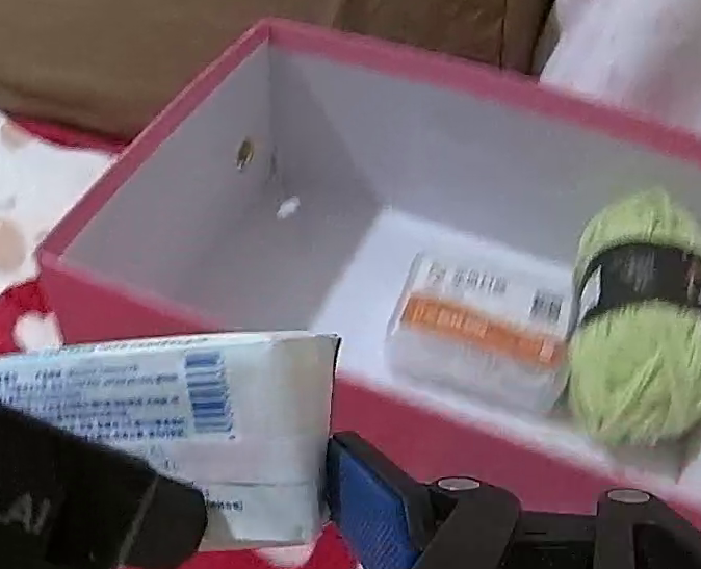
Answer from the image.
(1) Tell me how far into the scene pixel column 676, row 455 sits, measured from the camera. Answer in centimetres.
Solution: 34.1 cm from the camera.
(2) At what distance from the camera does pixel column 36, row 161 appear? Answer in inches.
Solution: Looks like 18.8 in.
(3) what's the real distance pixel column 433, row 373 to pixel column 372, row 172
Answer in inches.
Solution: 5.3 in
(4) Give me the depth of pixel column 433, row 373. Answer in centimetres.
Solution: It's 36.7 cm away.
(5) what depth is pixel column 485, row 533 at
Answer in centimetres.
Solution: Somewhere near 8.8 cm.
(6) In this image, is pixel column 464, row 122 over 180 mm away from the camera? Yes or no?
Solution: yes
